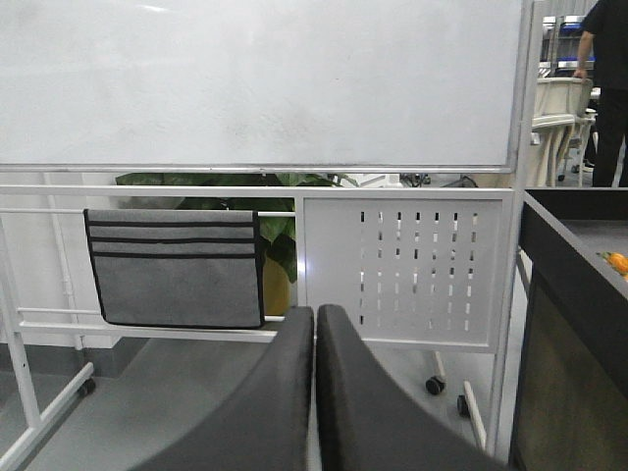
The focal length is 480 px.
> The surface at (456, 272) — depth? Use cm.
I'd say 107.0 cm.
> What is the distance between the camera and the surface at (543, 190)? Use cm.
106.4 cm.
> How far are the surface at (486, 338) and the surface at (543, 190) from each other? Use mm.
~353 mm
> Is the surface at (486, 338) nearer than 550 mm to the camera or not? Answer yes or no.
no
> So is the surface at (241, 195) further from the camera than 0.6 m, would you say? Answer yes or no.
yes
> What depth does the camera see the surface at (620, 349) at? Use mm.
Estimated at 614 mm.
